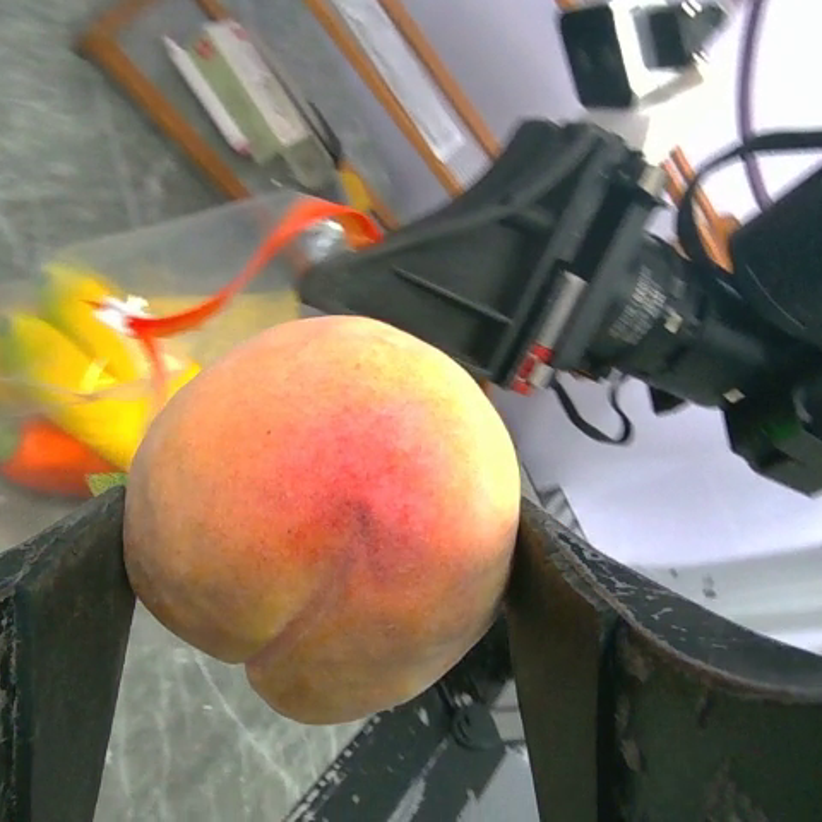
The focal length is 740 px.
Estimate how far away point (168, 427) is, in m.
0.117
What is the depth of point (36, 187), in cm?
48.4
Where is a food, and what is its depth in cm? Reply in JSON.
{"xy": [322, 492], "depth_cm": 11.0}
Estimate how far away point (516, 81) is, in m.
0.809
